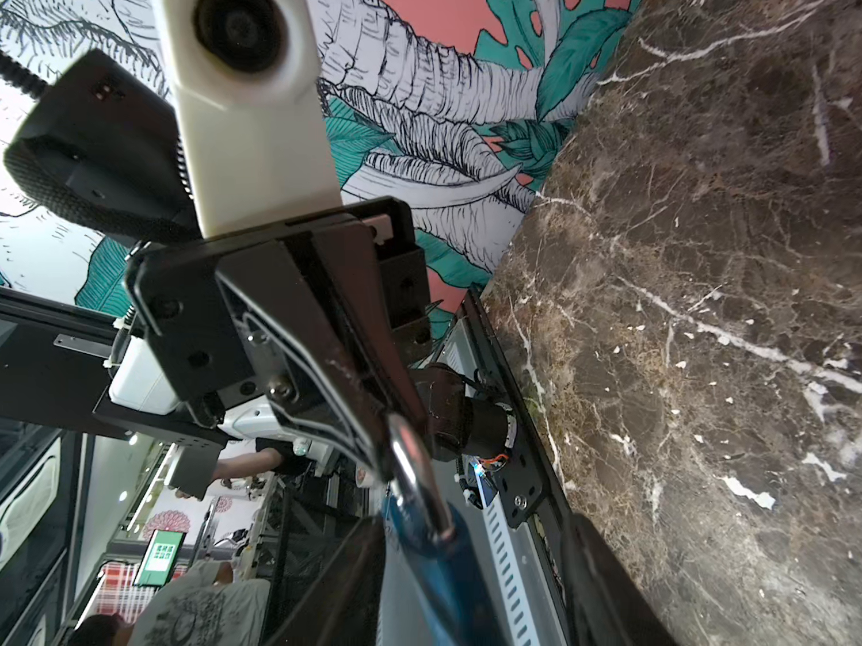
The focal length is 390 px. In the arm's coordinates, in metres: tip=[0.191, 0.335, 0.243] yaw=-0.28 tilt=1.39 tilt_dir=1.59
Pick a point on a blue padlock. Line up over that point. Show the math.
Blue padlock: pixel (446, 552)
Going straight down, the gripper lands at: (465, 535)
Gap right in the image ~ 0.007 m (as if seen from straight overhead; perspective puts the point's pixel left of the landing spot)
Gap up in the image ~ -0.006 m
Image right, in the arm's axes = (cos(yaw), sin(yaw)) = (cos(-0.28), sin(-0.28)) = (0.961, -0.276)
Image up, in the arm's axes = (-sin(yaw), cos(yaw)) = (0.276, 0.961)
Move = gap right * image right + gap up * image up = 0.007 * (0.961, -0.276) + (-0.006) * (0.276, 0.961) = (0.005, -0.008) m
New position = tip + move = (0.191, 0.335) + (0.005, -0.008) = (0.196, 0.327) m
Length of the move = sqrt(0.005**2 + (-0.008)**2) = 0.009 m
Lined up before the move (within 0.02 m)? 0.009 < 0.02, so yes
